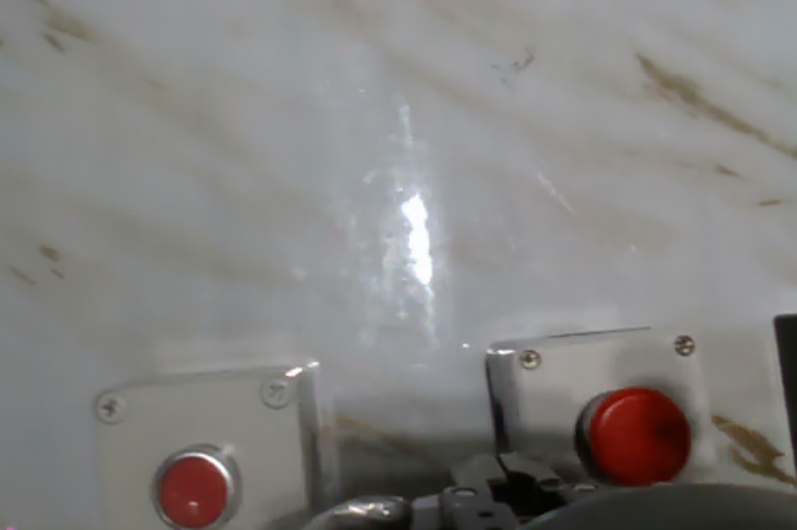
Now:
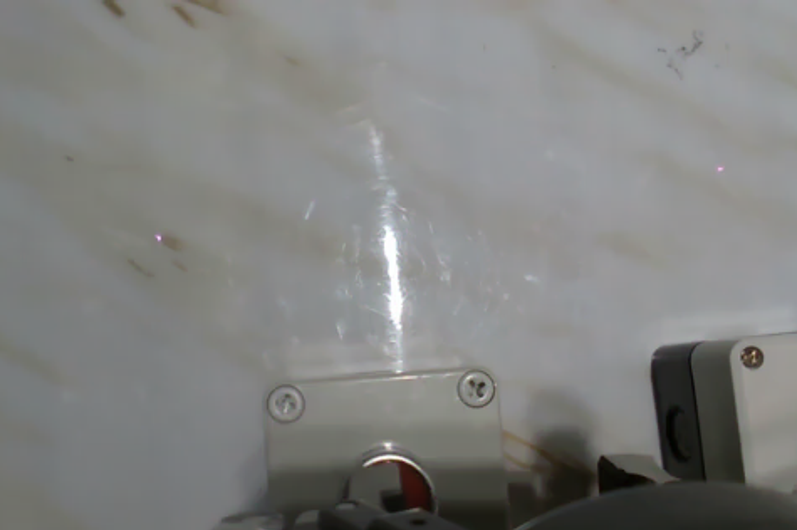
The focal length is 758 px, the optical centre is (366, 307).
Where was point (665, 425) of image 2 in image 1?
[491, 412]
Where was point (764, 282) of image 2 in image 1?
[589, 282]
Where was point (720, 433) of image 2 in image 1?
[512, 425]
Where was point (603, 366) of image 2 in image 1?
[440, 360]
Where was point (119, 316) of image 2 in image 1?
[2, 320]
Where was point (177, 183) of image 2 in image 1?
[51, 199]
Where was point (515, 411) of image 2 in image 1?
[361, 401]
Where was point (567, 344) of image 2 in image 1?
[409, 340]
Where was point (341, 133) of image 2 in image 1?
[202, 149]
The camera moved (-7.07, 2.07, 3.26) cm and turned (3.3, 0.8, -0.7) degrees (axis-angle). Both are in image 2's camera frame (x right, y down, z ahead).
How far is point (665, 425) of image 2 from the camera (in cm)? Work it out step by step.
Match in image 1: (491, 412)
Lens distortion: small
With the camera's turn undone = (491, 412) rotated by (-3.3, -0.8, 0.7) degrees = (480, 458)
Parallax in x = 480 - 665 = -185 px
Pixels from centre = 480 - 366 = 114 px
Depth = (focal length · move right - pixels from centre · move ahead) / parallax = (758 · (-7.07) - 114 · 3.26) / (-185) = (-5359.06 - 371.64) / (-185) = -5730.7 / (-185) = 31.0 cm
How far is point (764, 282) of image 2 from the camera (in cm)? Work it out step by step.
Match in image 1: (589, 282)
Lens distortion: small
With the camera's turn undone = (589, 282) rotated by (-3.3, -0.8, 0.7) degrees = (578, 328)
Parallax in x = 578 - 764 = -186 px
Pixels from centre = 578 - 366 = 212 px
Depth = (focal length · move right - pixels from centre · move ahead) / parallax = (758 · (-7.07) - 212 · 3.26) / (-186) = (-5359.06 - 691.12) / (-186) = -6050.18 / (-186) = 32.5 cm
